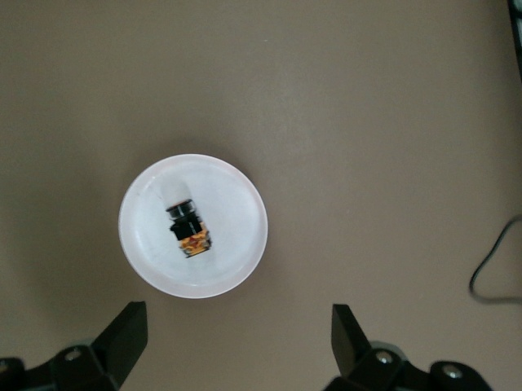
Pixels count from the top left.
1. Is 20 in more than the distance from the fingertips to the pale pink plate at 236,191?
yes
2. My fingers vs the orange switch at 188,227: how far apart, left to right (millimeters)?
left: 77
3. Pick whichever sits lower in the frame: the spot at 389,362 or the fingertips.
the spot at 389,362
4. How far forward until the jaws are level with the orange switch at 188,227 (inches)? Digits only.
8.5
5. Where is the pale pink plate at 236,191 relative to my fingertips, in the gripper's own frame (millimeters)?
left: 21, then up: 40, then forward: 239
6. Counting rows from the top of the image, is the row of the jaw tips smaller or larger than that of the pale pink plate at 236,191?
larger
